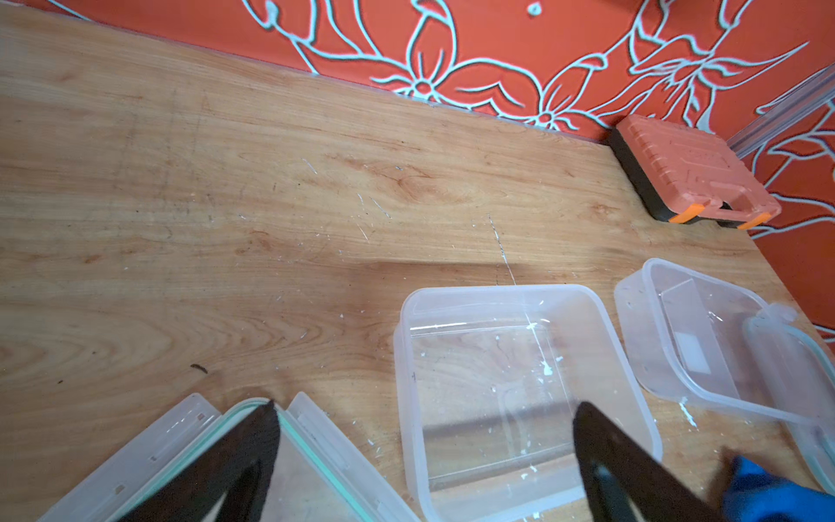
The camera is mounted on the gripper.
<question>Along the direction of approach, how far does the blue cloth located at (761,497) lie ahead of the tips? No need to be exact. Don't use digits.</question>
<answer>seventy-six millimetres</answer>
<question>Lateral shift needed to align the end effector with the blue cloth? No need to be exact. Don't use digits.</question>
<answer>right three hundred millimetres</answer>
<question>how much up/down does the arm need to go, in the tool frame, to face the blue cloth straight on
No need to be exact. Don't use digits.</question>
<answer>down two hundred eleven millimetres</answer>
